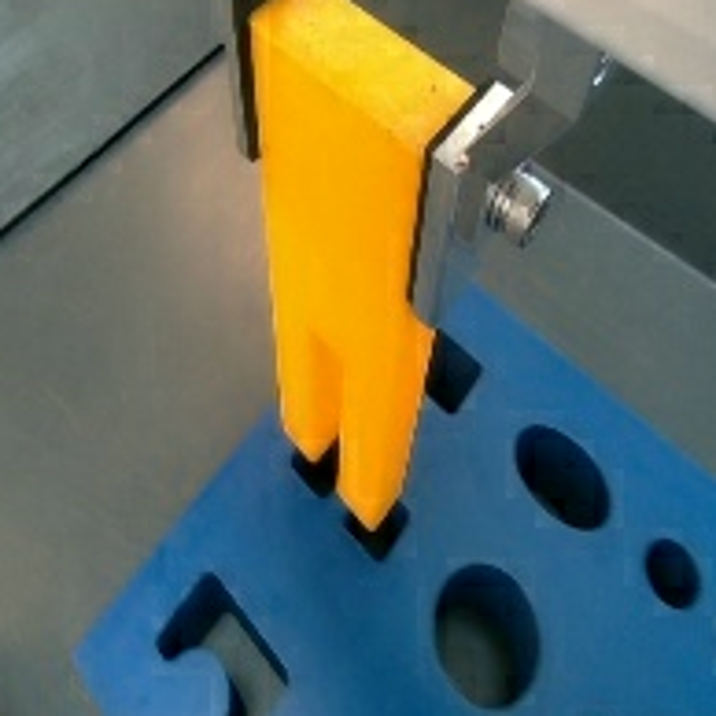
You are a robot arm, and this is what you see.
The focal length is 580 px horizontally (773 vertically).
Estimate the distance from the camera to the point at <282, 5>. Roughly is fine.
Approximately 12 cm
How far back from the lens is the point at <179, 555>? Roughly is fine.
Approximately 25 cm
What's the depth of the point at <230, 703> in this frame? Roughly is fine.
Approximately 23 cm
